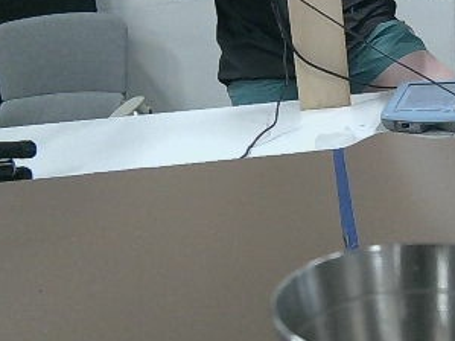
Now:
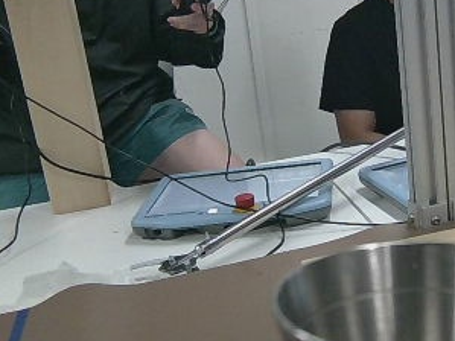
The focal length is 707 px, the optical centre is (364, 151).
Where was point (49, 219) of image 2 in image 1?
[297, 114]
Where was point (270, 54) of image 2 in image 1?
out of view
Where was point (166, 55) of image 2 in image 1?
out of view
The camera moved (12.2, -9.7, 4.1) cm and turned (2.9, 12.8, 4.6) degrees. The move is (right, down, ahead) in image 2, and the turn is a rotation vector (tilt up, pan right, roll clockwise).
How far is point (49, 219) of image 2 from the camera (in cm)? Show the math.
Match in image 1: (297, 114)
Lens distortion: small
Corrected for the turn = (297, 114) rotated by (-2.9, -12.8, -4.6) degrees = (130, 161)
Shift in x = 130 - 49 = 81 px
Pixels from centre = 130 - 364 = -234 px
Depth = (focal length * move right - pixels from centre * move ahead) / shift = (707 * 12.2 - (-234) * 4.1) / 81 = (8625.4 - (-959.4)) / 81 = 9584.8 / 81 = 118.3 cm
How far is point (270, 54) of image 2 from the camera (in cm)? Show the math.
Match in image 1: out of view, so can't triangulate
Depth by eye ~ 256.3 cm
